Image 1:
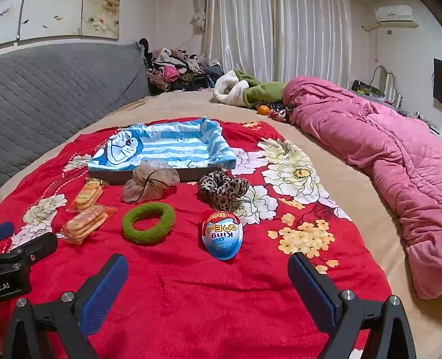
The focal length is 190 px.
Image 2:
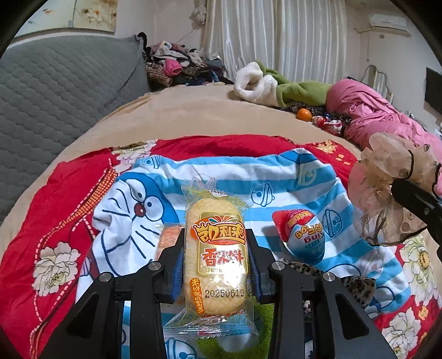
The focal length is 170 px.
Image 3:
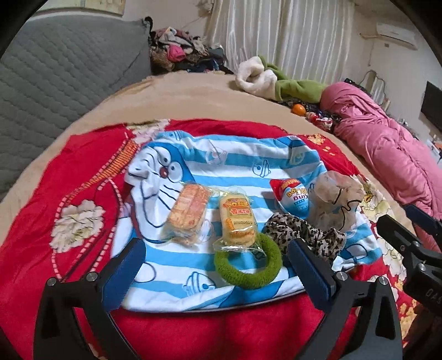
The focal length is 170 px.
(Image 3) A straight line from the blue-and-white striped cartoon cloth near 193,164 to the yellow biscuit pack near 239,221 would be 5.6 inches long.
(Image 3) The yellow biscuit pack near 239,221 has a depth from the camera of 7.1 inches.
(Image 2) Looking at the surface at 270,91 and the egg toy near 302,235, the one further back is the surface at 270,91.
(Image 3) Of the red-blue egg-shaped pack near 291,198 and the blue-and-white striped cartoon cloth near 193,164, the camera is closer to the red-blue egg-shaped pack.
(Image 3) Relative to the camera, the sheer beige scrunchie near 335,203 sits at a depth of 7.5 inches.
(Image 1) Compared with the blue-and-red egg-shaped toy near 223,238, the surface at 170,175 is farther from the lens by 4.7 inches.
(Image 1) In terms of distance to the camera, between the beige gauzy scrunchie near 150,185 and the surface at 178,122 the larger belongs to the surface at 178,122.
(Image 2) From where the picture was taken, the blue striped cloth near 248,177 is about 9.0 inches away.
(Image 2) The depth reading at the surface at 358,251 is 5.7 inches.
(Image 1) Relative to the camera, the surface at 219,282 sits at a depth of 7.8 inches.
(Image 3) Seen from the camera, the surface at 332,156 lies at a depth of 14.6 inches.
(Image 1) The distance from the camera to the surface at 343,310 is 2.2 inches.
